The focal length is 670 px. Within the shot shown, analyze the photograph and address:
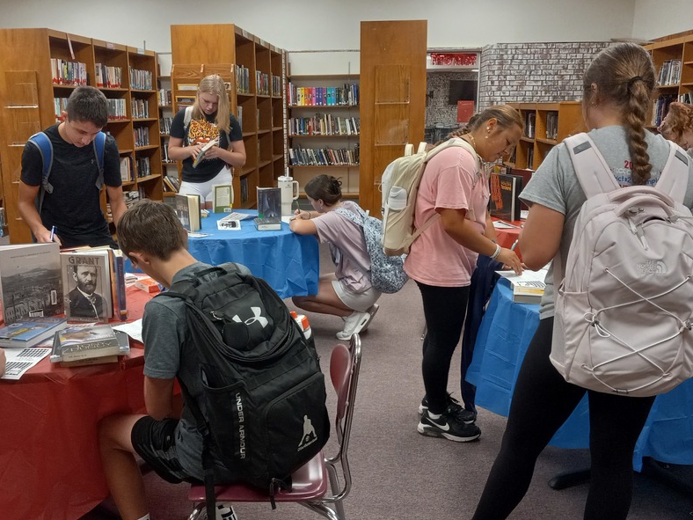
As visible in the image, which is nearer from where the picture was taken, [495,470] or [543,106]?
[495,470]

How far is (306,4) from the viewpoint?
9.82 meters

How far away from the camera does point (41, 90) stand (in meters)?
6.21

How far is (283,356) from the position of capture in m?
1.69

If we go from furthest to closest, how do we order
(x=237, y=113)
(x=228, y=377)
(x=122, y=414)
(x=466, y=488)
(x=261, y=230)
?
(x=237, y=113), (x=261, y=230), (x=466, y=488), (x=122, y=414), (x=228, y=377)

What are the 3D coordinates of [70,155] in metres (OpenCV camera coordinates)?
(-1.42, -0.54, 3.42)

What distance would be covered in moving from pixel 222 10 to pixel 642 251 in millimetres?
9326

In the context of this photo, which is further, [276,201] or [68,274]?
[276,201]

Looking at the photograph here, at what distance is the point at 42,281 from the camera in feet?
7.56

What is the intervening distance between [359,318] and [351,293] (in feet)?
0.70

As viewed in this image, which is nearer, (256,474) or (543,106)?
(256,474)

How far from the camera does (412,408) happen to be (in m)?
3.46

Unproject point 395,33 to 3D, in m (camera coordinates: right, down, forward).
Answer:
(0.51, -2.38, 7.24)

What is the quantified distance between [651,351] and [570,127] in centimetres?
638

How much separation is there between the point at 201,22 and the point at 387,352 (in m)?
7.29

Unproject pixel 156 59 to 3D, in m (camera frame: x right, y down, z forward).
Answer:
(-2.75, -2.90, 9.75)

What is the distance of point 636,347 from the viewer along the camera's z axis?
5.33ft

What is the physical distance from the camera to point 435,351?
2.93 m

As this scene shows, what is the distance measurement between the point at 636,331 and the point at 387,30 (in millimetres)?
6180

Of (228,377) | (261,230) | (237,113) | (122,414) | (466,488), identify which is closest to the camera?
(228,377)

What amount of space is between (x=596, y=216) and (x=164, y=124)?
8795mm

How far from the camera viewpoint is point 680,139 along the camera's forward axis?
169 inches

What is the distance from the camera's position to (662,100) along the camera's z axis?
828 centimetres
